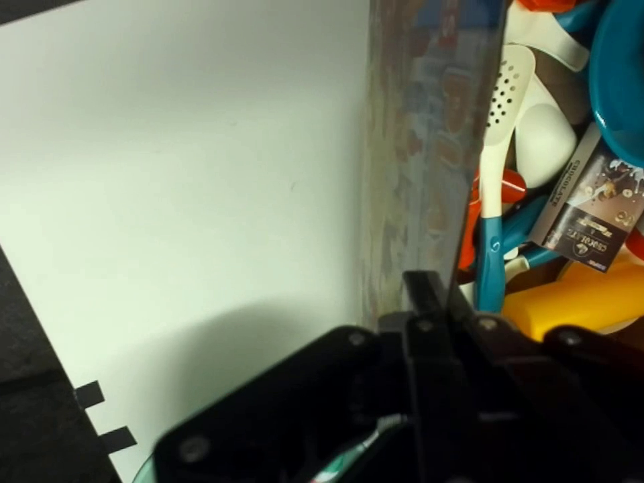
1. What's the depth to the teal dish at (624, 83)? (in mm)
248 millimetres
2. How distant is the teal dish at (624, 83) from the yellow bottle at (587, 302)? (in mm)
121 millimetres
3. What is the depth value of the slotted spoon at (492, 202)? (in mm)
277 millimetres
